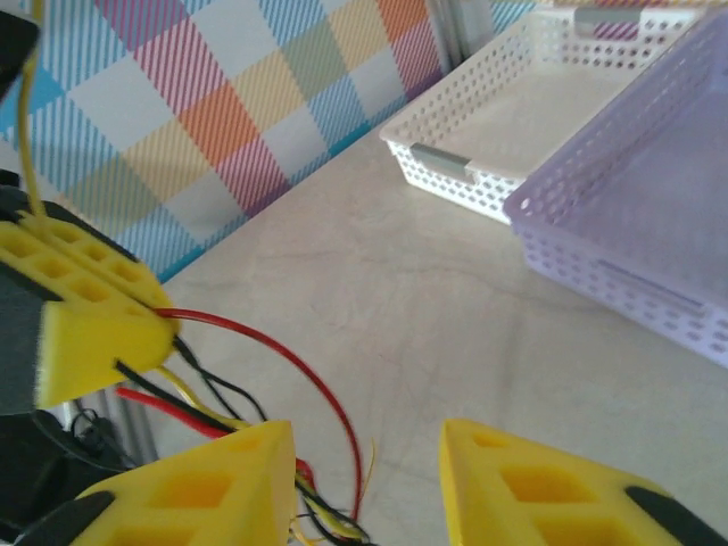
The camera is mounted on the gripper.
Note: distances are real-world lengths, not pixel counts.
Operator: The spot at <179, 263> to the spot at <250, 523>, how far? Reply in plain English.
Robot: Straight line: 0.681 m.
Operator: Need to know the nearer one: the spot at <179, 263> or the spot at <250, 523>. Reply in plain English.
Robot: That would be the spot at <250, 523>.
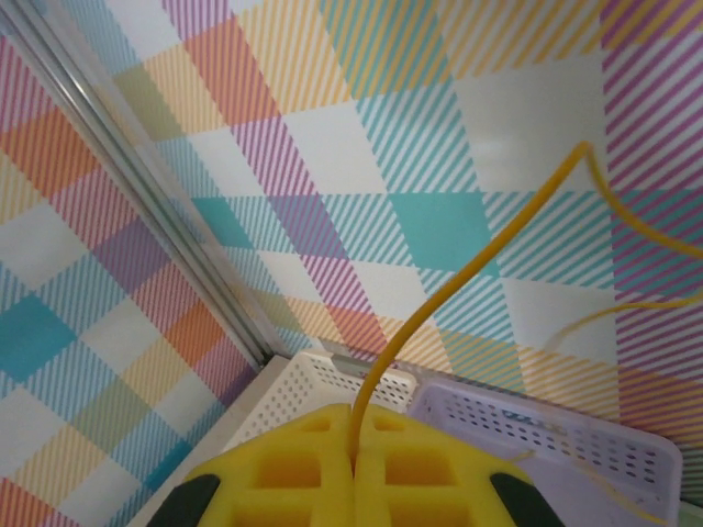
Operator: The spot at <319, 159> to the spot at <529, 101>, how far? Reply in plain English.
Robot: Straight line: 0.201 m.
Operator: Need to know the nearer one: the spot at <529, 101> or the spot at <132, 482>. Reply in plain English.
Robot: That would be the spot at <529, 101>.
